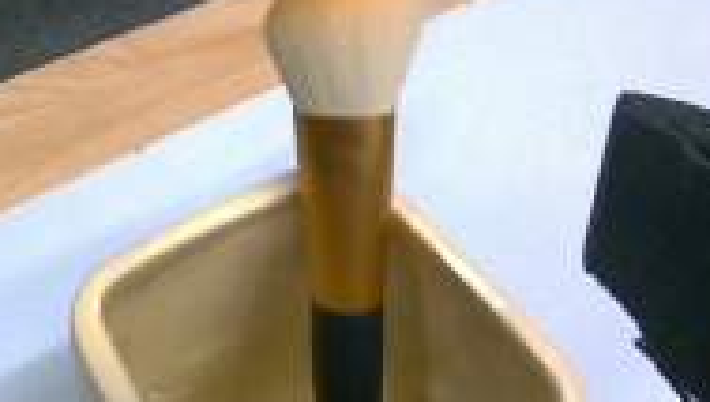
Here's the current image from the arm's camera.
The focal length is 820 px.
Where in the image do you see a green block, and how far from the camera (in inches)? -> No green block visible
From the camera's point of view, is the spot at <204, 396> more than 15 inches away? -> No
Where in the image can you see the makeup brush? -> <347, 201>
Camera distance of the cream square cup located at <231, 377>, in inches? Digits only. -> 9
